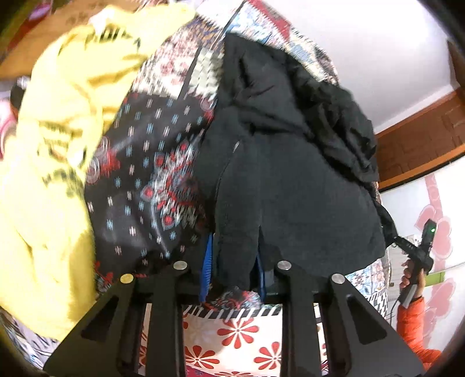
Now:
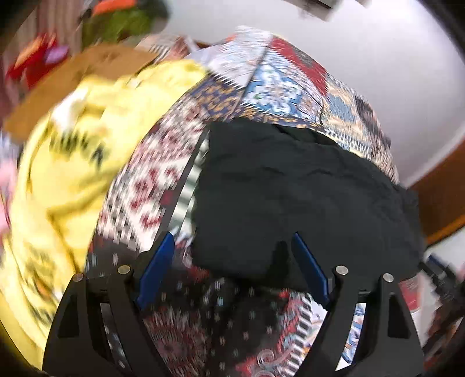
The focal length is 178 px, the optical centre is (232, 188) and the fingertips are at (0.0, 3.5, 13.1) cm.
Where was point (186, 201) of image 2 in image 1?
[197, 78]
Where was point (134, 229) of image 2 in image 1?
[165, 86]
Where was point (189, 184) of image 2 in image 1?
[196, 71]
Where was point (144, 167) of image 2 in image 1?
[165, 58]
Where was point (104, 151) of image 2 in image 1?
[141, 42]
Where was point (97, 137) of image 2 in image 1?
[132, 35]
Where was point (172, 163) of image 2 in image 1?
[183, 59]
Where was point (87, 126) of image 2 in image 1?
[123, 28]
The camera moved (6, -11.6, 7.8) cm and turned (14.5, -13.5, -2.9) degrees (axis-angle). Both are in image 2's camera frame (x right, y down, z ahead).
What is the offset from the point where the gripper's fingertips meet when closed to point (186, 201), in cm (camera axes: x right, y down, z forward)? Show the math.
Match in image 1: (197, 78)
Lens distortion: too large to triangulate
Estimated depth ≈ 18.3 cm
Right of the camera ≈ -4.9 cm
Down from the camera ≈ 1.4 cm
From the fingertips = (right, down, depth) - fingertips = (-4.9, 1.4, 18.3) - (0.0, 3.5, 13.1) = (-4.9, -2.1, 5.2) cm
Between the fingers? no
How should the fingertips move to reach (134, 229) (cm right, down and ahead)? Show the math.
Match in image 1: (165, 86)
Lens distortion: too large to triangulate
Estimated depth ≈ 14.2 cm
Right of the camera ≈ -9.0 cm
Down from the camera ≈ 3.8 cm
From the fingertips = (right, down, depth) - fingertips = (-9.0, 3.8, 14.2) - (0.0, 3.5, 13.1) = (-9.0, 0.3, 1.1) cm
Between the fingers? no
